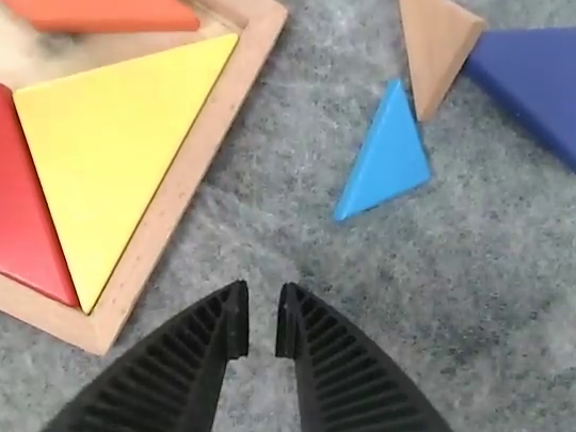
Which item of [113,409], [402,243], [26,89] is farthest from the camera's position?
[402,243]

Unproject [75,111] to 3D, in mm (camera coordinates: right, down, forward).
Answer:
(-63, -31, 143)

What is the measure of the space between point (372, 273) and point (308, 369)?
0.069 metres

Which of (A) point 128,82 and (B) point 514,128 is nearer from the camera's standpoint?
(A) point 128,82

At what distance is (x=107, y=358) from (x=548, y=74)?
172 mm

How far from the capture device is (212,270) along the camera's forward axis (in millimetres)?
157

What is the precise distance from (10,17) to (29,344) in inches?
3.98

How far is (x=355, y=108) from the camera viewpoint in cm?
16.1

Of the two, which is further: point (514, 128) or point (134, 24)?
point (514, 128)

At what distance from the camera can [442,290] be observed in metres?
0.166

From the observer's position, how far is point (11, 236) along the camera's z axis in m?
0.140

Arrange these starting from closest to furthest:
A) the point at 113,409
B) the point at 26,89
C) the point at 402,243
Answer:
the point at 113,409, the point at 26,89, the point at 402,243

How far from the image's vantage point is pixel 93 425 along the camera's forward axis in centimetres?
7.9

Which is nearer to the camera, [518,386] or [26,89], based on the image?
[26,89]

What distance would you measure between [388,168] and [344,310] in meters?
0.050

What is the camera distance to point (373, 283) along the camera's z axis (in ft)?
0.536

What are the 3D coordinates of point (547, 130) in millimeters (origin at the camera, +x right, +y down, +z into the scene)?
(87, -28, 163)

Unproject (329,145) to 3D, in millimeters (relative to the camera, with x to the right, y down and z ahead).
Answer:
(14, -24, 161)

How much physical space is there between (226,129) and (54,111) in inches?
1.99

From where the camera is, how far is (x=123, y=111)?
0.145 m

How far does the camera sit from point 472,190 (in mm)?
167

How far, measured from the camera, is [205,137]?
14.8 cm

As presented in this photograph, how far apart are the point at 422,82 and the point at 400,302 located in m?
0.074
